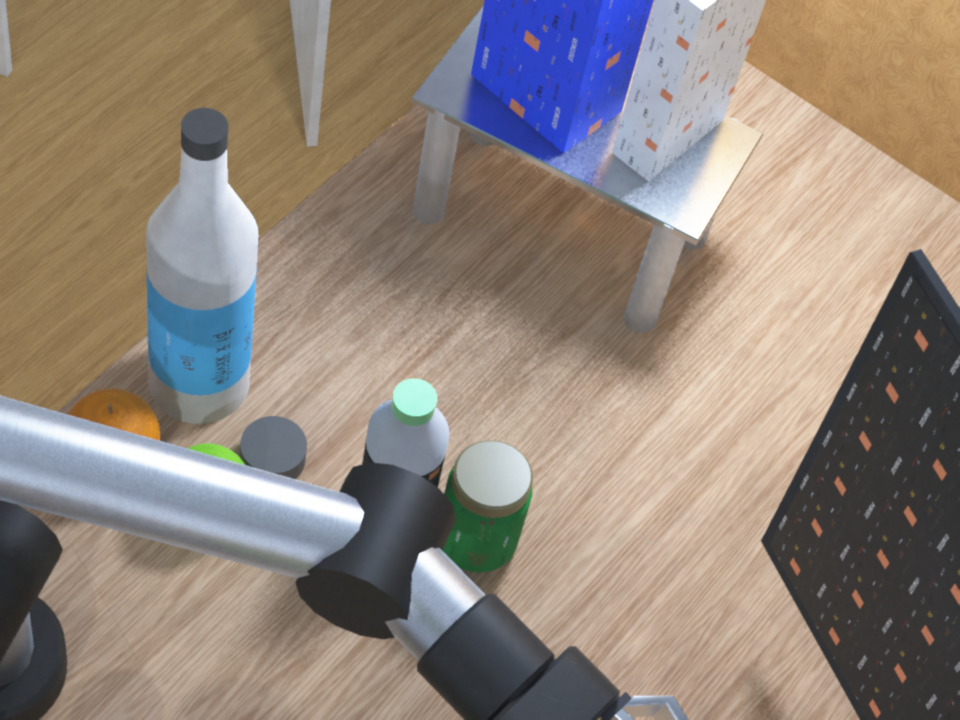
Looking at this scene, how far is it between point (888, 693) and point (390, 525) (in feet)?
1.12

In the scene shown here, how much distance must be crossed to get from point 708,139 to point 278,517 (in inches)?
19.89

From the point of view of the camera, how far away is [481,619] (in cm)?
124.3

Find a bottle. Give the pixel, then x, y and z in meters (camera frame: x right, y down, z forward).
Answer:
[201,282], at (-0.188, -0.052, 1.349)

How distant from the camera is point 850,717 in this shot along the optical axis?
1436mm

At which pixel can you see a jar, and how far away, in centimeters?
(487, 505), 138.2 centimeters

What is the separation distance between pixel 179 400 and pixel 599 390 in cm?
32.7

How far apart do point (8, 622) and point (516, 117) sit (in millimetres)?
553

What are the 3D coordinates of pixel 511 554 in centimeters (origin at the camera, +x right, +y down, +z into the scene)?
(2.3, 14.2, 145.7)

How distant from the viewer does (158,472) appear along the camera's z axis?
1198mm

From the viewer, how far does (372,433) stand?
1.39m

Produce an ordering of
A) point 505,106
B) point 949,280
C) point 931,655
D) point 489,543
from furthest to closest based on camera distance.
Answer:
point 949,280 > point 505,106 > point 489,543 > point 931,655

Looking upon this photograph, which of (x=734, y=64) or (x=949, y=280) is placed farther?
(x=949, y=280)

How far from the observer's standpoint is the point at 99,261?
260.9 centimetres

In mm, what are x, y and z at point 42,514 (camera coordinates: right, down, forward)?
(-315, 111, 1442)

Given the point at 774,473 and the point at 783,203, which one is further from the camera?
the point at 783,203

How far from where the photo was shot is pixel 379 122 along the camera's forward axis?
279.9 centimetres

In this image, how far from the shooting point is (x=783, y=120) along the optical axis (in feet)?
5.72

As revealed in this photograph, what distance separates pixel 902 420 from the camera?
46.62 inches
